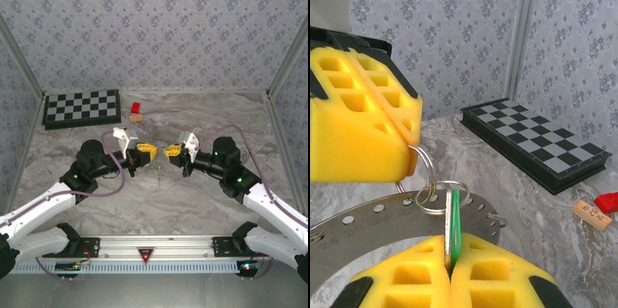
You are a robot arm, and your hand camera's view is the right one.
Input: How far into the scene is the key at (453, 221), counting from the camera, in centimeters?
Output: 8 centimeters
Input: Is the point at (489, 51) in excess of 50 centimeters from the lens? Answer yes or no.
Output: yes
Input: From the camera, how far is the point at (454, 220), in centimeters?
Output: 8 centimeters
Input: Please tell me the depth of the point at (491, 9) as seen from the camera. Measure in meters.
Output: 0.72 meters
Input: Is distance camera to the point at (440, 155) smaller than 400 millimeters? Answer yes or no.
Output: no
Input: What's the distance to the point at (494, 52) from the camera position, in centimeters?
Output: 81 centimeters
